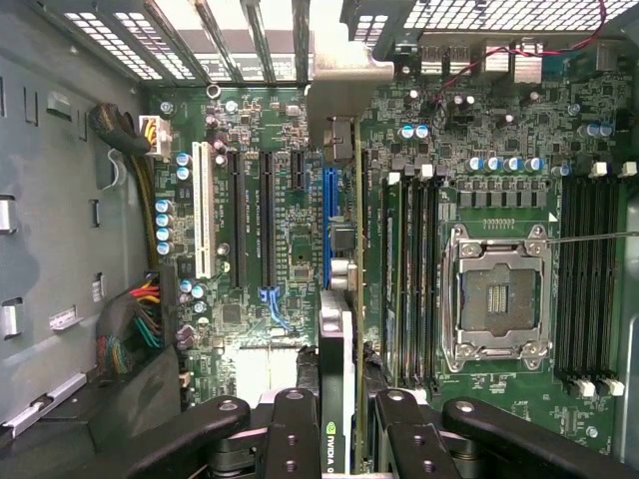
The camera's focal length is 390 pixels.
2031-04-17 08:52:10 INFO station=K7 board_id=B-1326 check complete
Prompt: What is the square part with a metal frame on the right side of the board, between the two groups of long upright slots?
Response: A processor socket

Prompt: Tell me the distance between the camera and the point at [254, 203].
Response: From the look of it, the point at [254, 203] is 26.1 centimeters from the camera.

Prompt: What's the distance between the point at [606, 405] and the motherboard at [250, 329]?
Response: Taking depth into account, the point at [606, 405] and the motherboard at [250, 329] are 26.2 centimeters apart.

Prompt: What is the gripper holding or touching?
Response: A graphics card

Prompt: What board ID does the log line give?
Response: B-1326

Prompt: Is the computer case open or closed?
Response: The computer case is open, with its insides showing.

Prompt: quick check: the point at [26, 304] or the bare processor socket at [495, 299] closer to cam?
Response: Looking at the point at [26, 304] and the bare processor socket at [495, 299], what sits nearer the lens is the point at [26, 304].

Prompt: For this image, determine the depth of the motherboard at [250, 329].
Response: Relative to the camera, the motherboard at [250, 329] sits at a depth of 26.7 centimeters.

